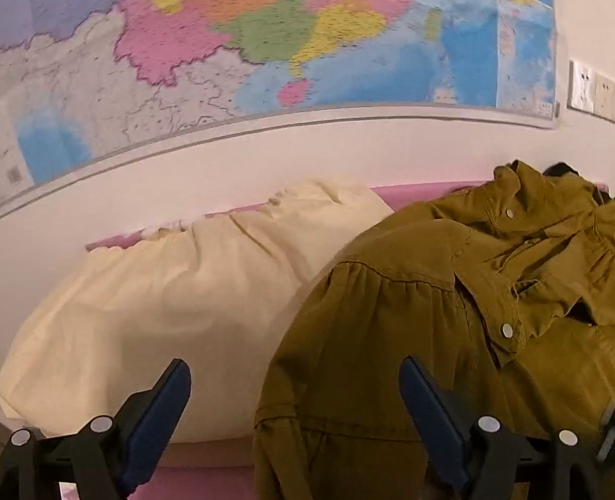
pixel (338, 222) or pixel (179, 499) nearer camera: Pixel (179, 499).
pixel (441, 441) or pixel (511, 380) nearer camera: Pixel (441, 441).
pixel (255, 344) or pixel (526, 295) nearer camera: Pixel (255, 344).
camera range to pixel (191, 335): 20.7 centimeters.
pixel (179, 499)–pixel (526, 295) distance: 34.4 centimeters.
